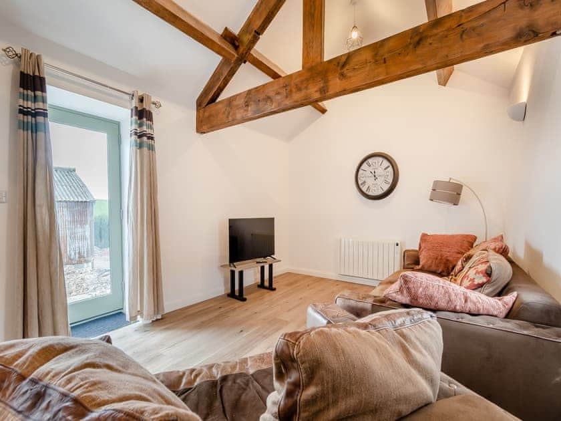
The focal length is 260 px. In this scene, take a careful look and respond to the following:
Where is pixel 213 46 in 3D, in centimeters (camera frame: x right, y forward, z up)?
(-69, 263, 168)

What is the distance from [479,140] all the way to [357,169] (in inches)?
62.5

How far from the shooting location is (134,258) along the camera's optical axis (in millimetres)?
2641

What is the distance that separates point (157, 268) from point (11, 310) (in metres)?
1.08

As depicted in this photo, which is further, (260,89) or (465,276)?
(260,89)

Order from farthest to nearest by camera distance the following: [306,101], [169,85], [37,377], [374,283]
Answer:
[374,283] → [169,85] → [306,101] → [37,377]

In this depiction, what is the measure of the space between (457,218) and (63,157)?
467cm

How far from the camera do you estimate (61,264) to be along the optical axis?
2094mm

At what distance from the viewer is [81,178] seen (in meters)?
2.69

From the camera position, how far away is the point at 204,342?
2.39m

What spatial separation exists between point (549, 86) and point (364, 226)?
103 inches

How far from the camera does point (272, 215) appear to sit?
15.2 ft

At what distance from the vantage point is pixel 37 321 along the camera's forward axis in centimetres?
193

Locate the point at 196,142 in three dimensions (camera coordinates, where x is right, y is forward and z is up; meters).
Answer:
(-1.09, 3.34, 0.88)

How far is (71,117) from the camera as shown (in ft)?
8.48

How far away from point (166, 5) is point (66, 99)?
1.26m

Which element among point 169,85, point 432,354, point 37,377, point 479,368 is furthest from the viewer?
point 169,85

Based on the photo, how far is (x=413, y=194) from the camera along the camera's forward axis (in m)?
3.77

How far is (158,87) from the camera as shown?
2.89m

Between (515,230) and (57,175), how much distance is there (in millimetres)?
4650

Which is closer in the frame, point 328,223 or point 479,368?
point 479,368

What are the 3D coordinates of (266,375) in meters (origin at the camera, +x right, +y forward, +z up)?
(-0.06, 1.06, -0.68)

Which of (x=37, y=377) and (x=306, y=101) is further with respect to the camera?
(x=306, y=101)
